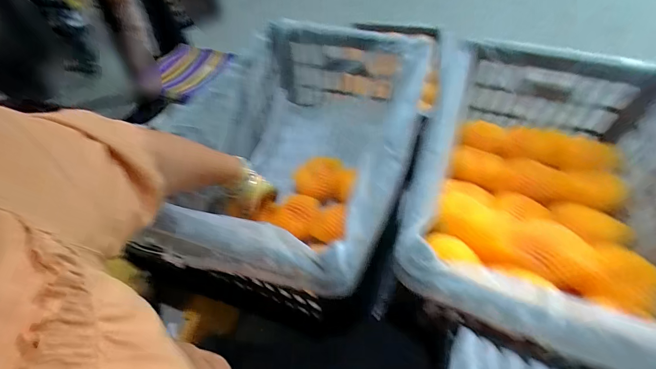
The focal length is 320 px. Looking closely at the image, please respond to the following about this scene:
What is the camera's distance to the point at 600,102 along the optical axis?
1.982ft

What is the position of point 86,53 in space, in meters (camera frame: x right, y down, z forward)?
(-1.479, -0.801, 1.957)

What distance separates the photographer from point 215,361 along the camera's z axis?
0.404 m

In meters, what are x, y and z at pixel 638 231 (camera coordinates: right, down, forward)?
(0.482, 0.073, 0.496)

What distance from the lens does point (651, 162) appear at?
0.520 m

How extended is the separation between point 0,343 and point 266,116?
65.4cm

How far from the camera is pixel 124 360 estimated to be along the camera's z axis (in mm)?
208

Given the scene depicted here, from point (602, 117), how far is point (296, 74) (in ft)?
2.137

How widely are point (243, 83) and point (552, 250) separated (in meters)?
0.602

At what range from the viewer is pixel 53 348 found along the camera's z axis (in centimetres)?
17.4

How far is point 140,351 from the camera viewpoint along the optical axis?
221 mm

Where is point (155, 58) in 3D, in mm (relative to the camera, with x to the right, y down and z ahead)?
(-600, -436, 1112)

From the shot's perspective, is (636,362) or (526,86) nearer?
(636,362)

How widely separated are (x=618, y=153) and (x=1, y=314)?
83.5 centimetres

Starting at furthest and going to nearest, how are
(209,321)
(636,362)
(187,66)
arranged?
(187,66) > (209,321) > (636,362)

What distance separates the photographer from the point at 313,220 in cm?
67.4

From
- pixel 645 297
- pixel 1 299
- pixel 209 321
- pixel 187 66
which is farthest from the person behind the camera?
pixel 187 66

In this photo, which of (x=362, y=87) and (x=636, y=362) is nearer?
(x=636, y=362)

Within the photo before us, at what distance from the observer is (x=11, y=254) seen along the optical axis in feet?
0.566

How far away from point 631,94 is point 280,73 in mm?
711

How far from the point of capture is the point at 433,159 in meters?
0.429

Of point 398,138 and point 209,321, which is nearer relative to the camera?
point 398,138

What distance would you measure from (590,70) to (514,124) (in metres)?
0.157
